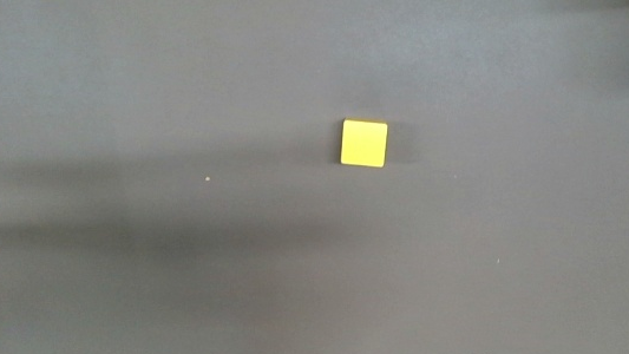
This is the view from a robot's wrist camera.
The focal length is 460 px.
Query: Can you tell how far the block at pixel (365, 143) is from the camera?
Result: Approximately 51.7 centimeters
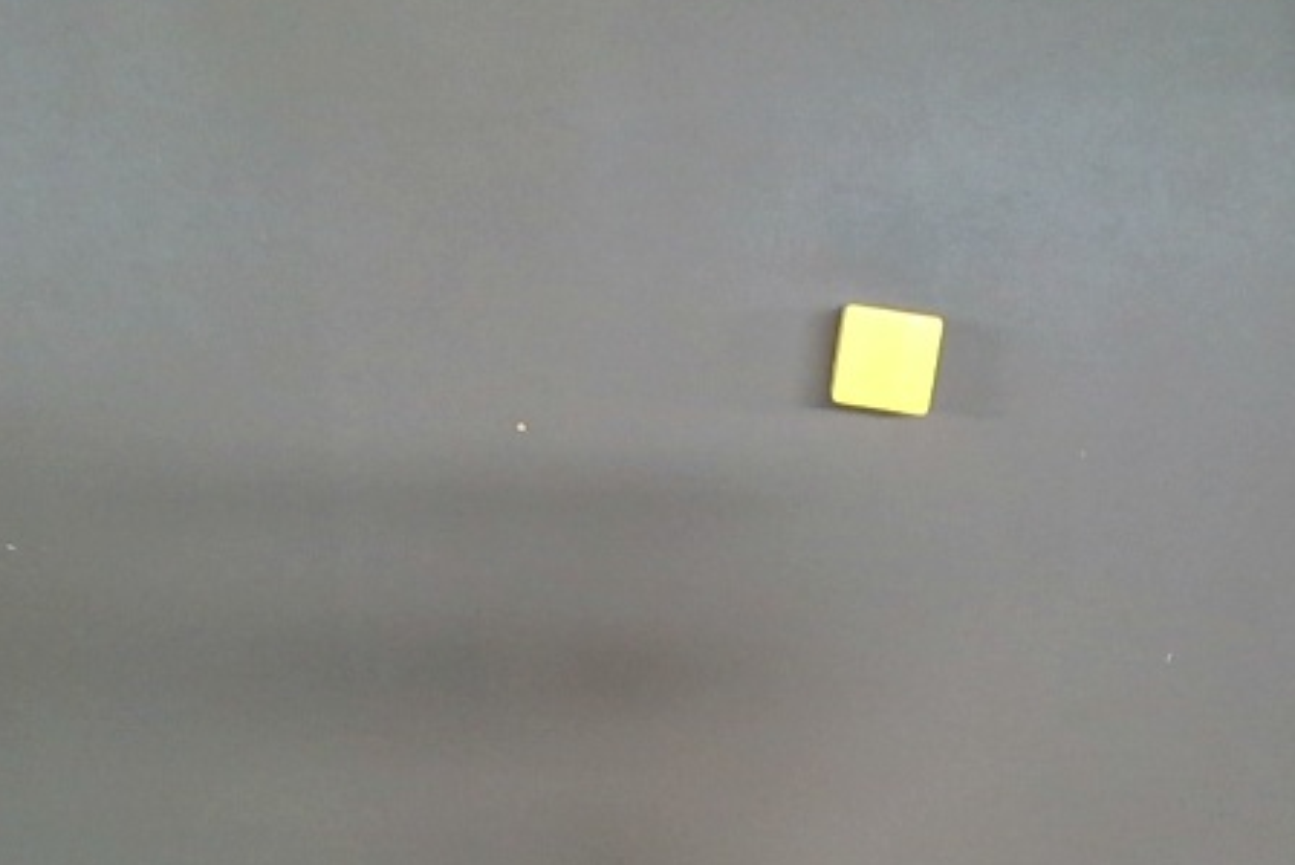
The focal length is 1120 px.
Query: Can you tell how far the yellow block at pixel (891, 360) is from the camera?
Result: Approximately 56.4 centimeters
